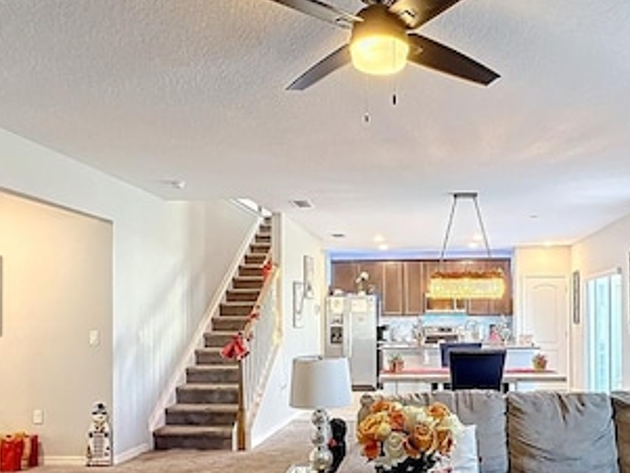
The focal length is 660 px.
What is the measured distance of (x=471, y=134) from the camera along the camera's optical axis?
448 cm

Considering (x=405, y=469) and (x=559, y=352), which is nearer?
(x=405, y=469)

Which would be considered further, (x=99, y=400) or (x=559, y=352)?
(x=559, y=352)

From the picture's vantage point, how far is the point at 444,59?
2.54 meters

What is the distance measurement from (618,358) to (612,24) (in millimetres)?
6551

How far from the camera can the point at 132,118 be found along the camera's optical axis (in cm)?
439

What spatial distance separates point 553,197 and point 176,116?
403cm

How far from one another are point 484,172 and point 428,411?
4048mm

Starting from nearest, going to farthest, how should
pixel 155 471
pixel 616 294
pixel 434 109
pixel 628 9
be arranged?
pixel 628 9 → pixel 434 109 → pixel 155 471 → pixel 616 294

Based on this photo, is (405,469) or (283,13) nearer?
(405,469)

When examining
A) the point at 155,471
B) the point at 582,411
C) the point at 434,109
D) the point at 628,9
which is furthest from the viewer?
the point at 155,471

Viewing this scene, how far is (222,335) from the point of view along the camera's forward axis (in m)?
8.40

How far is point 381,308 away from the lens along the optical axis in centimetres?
1213

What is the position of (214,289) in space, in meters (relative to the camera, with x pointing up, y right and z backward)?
(-0.75, -1.30, -9.04)

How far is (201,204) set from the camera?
880 cm

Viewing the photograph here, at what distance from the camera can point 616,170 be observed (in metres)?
5.37

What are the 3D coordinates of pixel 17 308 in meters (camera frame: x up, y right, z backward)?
(-0.71, -2.70, -6.43)

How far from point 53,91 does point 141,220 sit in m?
3.02

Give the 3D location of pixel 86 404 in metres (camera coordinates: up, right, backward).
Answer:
(-1.57, -2.06, -6.20)

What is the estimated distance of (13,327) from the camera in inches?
253

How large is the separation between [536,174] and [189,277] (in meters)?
4.38

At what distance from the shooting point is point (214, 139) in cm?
480

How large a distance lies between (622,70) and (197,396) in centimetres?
561
